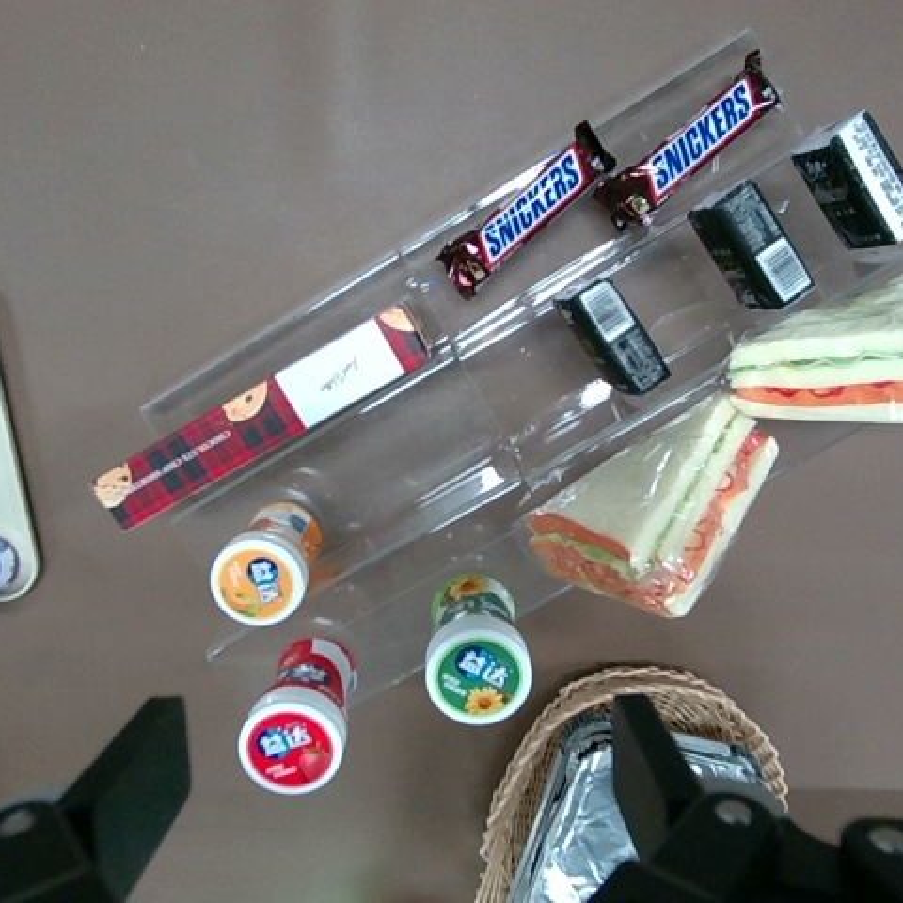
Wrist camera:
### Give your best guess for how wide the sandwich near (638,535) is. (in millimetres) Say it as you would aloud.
Eighty-one millimetres.

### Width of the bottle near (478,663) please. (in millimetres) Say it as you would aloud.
Fifty millimetres.

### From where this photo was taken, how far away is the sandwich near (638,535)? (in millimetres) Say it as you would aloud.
Three hundred thirty-eight millimetres.

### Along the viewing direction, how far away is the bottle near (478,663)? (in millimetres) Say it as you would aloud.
Three hundred sixty-seven millimetres.

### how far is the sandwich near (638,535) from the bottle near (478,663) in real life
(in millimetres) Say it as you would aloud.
One hundred four millimetres.

